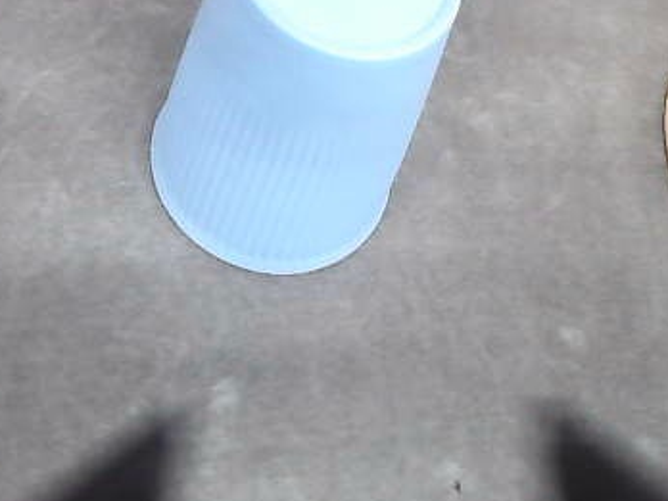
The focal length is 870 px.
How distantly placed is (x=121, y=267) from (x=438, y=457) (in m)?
0.118

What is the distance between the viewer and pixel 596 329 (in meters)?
0.312

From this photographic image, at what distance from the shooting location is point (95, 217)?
285 millimetres

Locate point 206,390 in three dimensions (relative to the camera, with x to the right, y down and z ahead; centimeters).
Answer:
(-3.9, 4.3, 27.3)

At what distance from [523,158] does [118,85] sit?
152 mm

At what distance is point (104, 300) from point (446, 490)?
0.404 ft

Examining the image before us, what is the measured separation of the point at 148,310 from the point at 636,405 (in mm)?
170

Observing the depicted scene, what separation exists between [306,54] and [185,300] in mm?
112

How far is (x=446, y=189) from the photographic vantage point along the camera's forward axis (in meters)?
0.320

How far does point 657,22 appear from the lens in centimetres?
37.5

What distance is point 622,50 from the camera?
0.364m

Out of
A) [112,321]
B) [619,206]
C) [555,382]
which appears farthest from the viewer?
[619,206]

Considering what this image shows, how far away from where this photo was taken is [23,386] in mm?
261

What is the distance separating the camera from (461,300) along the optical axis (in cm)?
30.4

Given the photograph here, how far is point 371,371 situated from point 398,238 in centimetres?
4.9

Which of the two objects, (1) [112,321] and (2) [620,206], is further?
(2) [620,206]

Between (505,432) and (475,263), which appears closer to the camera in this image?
(505,432)

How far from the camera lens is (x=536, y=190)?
0.328 metres

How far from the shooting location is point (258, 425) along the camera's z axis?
0.894ft

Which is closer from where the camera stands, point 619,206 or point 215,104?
point 215,104

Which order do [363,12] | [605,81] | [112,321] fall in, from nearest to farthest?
[363,12], [112,321], [605,81]

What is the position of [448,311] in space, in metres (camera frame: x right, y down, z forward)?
(0.040, 0.021, 0.301)

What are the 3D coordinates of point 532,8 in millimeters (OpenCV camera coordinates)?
(83, -102, 361)
